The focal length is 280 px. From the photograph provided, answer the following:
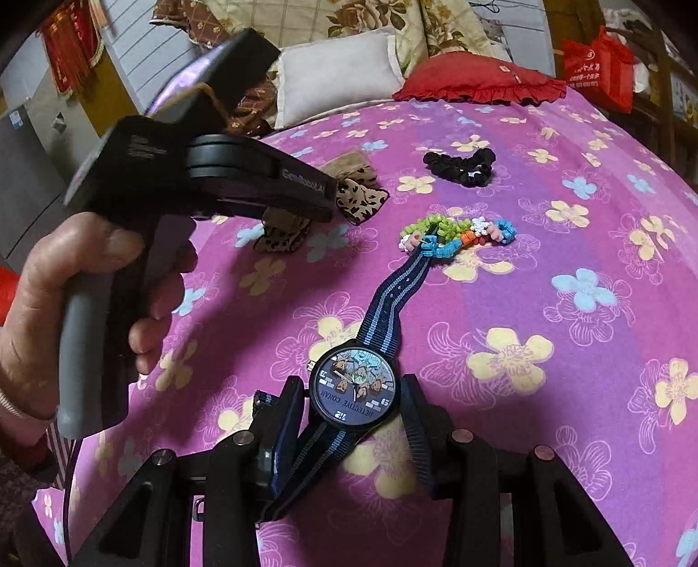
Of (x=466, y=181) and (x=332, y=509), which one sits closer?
(x=332, y=509)

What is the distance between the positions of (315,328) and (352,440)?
2.84 inches

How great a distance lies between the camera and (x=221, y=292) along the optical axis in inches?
8.57

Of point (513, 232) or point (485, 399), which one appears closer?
point (485, 399)

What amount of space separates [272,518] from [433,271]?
162 millimetres

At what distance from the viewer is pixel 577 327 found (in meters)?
0.112

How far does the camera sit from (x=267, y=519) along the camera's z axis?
88 millimetres

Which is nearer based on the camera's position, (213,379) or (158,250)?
(158,250)

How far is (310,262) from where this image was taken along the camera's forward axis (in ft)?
0.678

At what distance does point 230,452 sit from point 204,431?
0.094 meters

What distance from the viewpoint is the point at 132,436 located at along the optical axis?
0.141 metres

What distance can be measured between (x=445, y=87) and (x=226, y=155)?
580 millimetres

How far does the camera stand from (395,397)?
0.109 m

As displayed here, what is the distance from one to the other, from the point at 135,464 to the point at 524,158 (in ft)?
1.462

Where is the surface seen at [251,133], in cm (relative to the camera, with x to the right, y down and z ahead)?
(-30.7, -48.6, 76.8)

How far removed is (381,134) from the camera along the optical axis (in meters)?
0.371

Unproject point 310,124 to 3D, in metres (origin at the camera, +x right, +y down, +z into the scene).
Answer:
(-0.084, -0.361, 0.555)

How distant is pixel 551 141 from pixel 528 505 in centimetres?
37.9

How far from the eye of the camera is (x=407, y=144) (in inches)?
12.60

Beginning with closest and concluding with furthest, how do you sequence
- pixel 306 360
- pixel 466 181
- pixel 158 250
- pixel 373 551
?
pixel 373 551 → pixel 158 250 → pixel 306 360 → pixel 466 181

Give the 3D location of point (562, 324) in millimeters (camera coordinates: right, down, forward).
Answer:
(114, 19, 117)

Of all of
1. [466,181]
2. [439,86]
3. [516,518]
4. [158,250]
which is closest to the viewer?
[516,518]

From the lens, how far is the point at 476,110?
38.0cm
